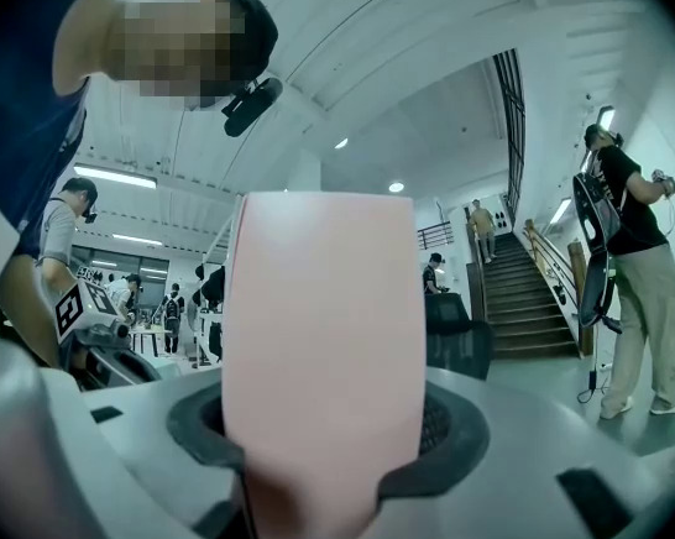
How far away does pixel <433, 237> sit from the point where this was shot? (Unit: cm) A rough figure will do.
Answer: 660
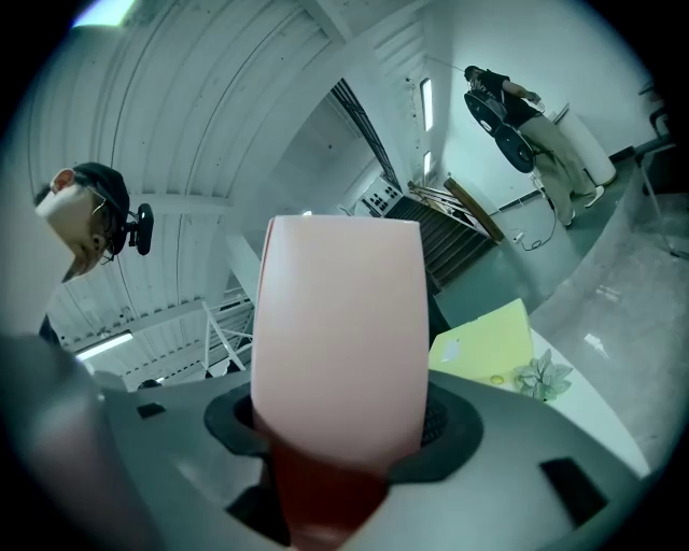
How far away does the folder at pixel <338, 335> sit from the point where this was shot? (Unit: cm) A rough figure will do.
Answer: 7
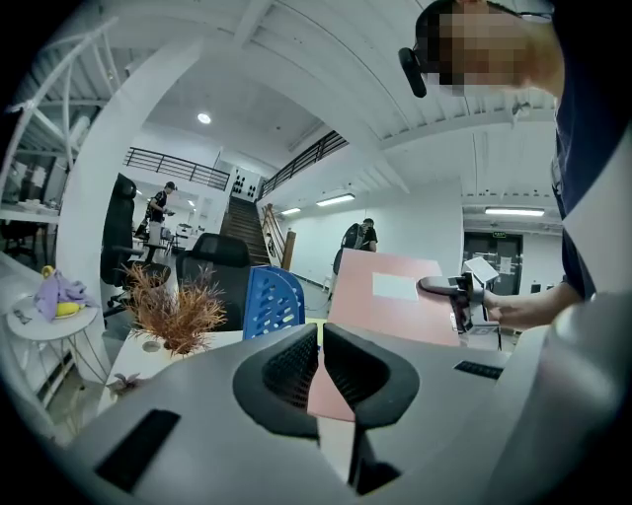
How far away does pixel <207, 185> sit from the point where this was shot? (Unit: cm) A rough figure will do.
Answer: 504
